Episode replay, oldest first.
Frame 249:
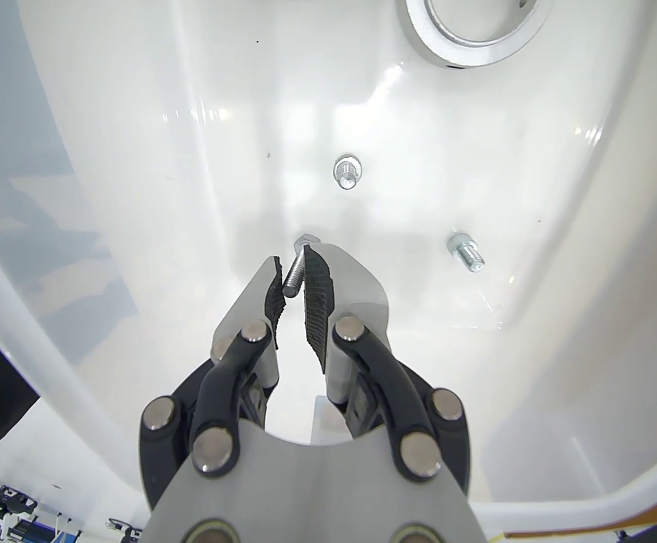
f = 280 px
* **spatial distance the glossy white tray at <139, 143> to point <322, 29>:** 3.8 inches
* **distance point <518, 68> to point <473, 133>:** 1.1 inches
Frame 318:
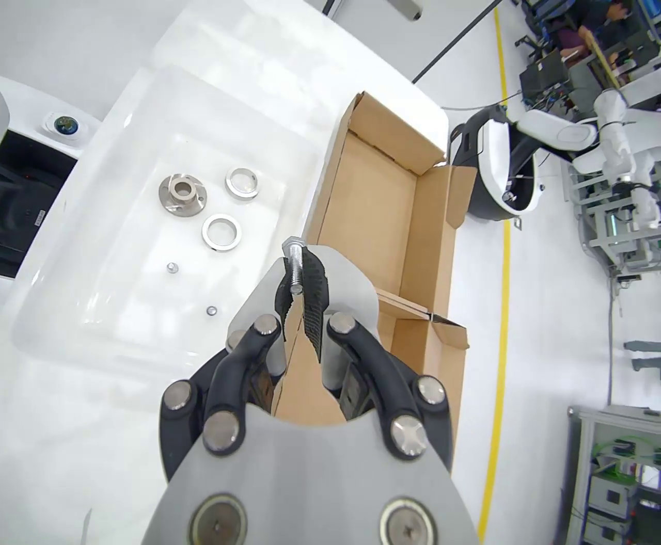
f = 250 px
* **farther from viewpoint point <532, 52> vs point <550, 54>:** Point <532, 52>
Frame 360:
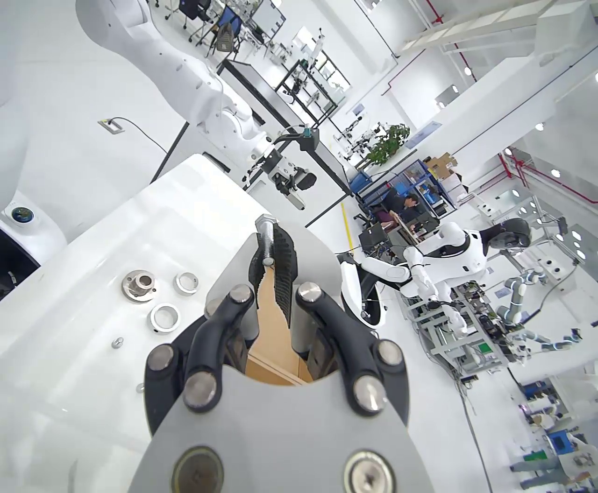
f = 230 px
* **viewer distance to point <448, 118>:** 152.4 inches
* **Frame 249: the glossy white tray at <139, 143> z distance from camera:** 4.8 inches
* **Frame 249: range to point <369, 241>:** 5.7 inches
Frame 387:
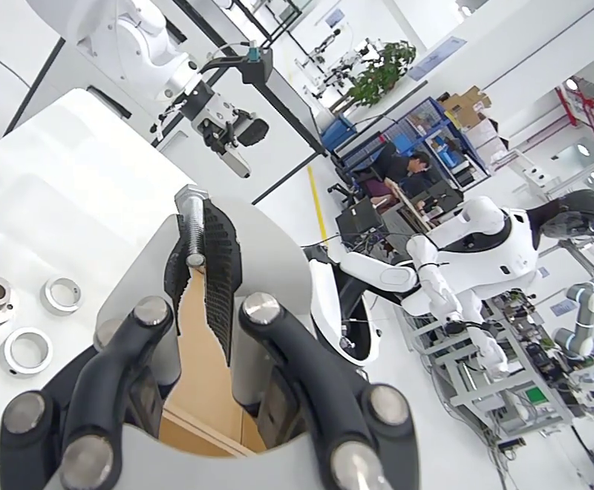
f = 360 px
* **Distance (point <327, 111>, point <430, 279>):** 175.5 inches
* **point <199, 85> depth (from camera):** 19.1 inches
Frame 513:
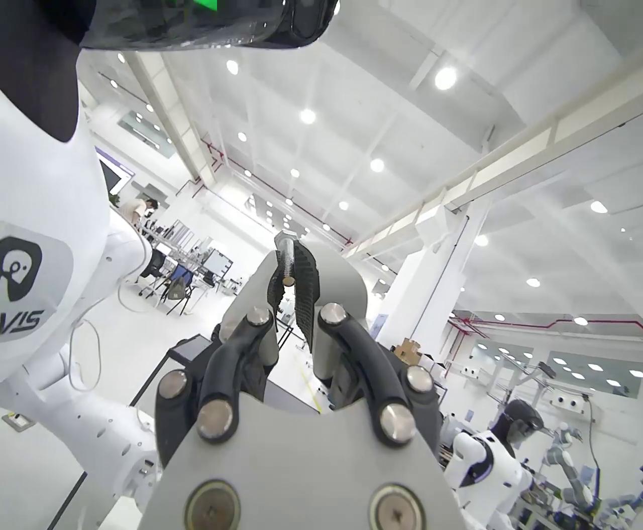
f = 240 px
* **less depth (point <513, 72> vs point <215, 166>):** Point <513, 72>
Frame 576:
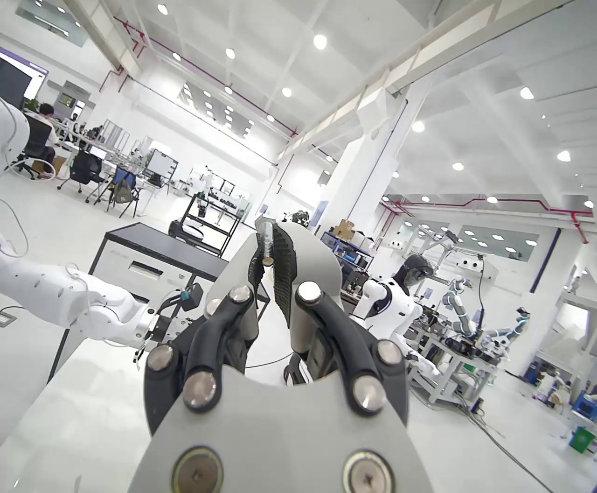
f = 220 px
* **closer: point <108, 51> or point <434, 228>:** Point <108, 51>
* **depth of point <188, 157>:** 264.2 inches
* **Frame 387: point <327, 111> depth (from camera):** 215.7 inches
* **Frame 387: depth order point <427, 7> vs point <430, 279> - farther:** Point <427, 7>
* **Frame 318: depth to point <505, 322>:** 68.7 inches
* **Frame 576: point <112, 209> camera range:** 165.7 inches
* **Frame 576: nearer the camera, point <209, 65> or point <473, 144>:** Point <473, 144>
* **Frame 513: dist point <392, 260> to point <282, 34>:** 290.7 inches
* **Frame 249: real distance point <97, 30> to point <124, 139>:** 1.7 inches
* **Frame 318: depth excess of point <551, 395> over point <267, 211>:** 58.8 inches
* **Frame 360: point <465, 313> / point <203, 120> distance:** 166.8 inches
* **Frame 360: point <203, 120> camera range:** 18.9 inches
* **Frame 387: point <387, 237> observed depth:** 168.0 inches
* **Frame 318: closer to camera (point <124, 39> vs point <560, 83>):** Point <124, 39>
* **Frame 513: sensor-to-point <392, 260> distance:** 281.8 inches
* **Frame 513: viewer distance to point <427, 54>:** 140.8 inches
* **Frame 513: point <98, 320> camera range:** 107.2 inches
